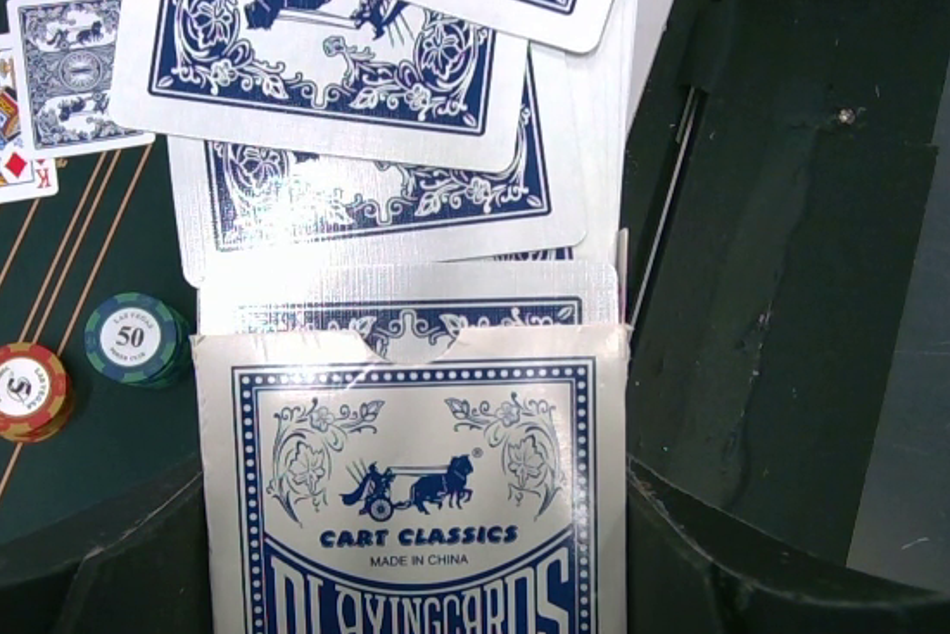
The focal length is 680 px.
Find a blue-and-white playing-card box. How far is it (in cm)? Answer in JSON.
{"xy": [415, 520], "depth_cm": 10.1}
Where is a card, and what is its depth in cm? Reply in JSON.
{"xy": [247, 49], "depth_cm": 10.4}
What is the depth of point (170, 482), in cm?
10.4
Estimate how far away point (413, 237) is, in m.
0.104
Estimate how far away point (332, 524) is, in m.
0.096
